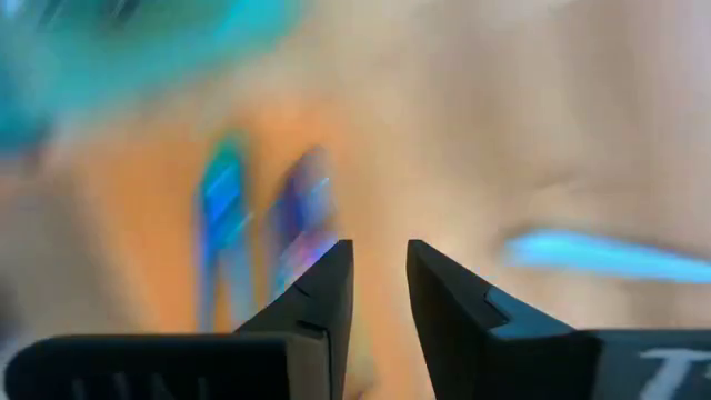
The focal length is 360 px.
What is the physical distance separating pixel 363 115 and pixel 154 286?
0.186 meters

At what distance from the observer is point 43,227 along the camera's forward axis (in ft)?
0.850

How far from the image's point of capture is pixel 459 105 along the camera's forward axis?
0.166m

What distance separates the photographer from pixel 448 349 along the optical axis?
0.076m

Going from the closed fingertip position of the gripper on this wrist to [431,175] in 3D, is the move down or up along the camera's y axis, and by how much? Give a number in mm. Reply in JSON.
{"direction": "up", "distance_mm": 31}

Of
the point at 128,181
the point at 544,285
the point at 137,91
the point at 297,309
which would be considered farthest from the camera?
the point at 128,181

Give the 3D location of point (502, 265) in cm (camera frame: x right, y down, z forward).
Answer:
(7.5, 3.2, 18.2)

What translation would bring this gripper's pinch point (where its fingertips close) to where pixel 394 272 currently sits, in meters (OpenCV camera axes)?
(0.012, 0.021, 0.089)

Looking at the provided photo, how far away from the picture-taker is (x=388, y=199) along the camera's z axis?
0.615 ft

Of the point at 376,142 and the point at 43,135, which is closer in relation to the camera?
the point at 376,142

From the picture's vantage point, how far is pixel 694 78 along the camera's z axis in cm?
14.1

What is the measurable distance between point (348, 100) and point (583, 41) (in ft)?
0.339

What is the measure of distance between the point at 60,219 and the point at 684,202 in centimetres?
35.9

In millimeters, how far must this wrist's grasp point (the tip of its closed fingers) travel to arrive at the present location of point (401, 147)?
83

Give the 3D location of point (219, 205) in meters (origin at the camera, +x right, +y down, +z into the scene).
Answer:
(-0.080, 0.003, 0.215)

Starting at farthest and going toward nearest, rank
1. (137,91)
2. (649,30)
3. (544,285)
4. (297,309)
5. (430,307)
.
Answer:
(137,91) → (544,285) → (649,30) → (430,307) → (297,309)

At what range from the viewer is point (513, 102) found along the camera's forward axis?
160mm

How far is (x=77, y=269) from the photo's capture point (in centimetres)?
25.8

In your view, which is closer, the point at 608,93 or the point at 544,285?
the point at 608,93

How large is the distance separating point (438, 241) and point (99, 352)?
16.8 centimetres

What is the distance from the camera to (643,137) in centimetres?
15.1

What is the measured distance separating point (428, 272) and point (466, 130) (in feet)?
0.334

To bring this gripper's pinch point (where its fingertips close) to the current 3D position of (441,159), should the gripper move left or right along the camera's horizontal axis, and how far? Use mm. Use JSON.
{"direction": "right", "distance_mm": 32}

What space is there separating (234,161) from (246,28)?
0.229ft

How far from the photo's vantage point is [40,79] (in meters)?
0.225

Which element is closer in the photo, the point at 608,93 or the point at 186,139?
the point at 608,93

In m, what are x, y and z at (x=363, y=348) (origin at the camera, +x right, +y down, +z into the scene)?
(0.006, 0.088, 0.216)
